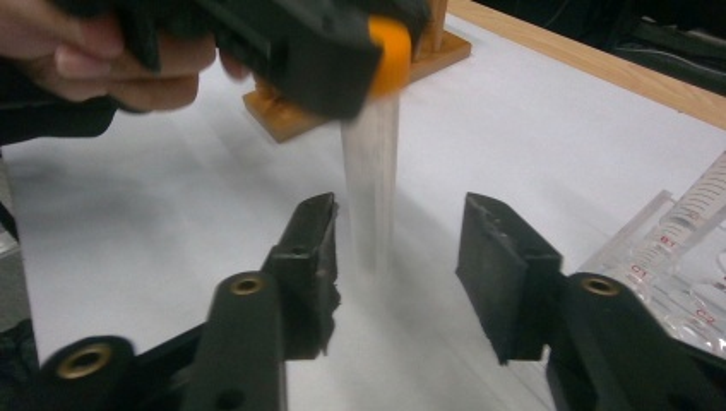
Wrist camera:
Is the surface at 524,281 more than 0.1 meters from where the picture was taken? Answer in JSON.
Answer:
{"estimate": false}
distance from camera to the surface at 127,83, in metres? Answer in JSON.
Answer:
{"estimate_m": 0.155}
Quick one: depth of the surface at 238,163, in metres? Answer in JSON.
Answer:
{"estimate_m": 0.307}
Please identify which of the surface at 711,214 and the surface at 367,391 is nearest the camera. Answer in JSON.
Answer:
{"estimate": "surface at 711,214"}
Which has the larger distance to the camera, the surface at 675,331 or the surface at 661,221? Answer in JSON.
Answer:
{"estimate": "surface at 661,221"}
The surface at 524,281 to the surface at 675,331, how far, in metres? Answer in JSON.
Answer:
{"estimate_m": 0.109}
